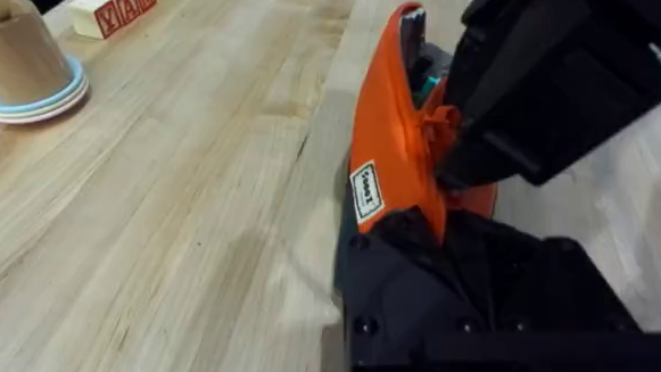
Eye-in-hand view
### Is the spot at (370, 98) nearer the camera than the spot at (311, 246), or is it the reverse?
The spot at (370, 98)

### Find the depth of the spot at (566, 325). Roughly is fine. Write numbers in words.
Twelve centimetres

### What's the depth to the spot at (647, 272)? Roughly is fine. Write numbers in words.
Twenty-six centimetres

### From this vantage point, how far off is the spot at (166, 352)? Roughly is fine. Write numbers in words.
Twenty-two centimetres

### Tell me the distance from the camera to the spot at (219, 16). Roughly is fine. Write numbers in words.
Forty-six centimetres

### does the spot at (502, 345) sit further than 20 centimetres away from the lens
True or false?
False

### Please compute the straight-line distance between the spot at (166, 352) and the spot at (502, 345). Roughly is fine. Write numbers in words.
Eighteen centimetres

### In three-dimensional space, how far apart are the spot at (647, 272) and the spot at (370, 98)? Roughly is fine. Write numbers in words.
Twenty-one centimetres

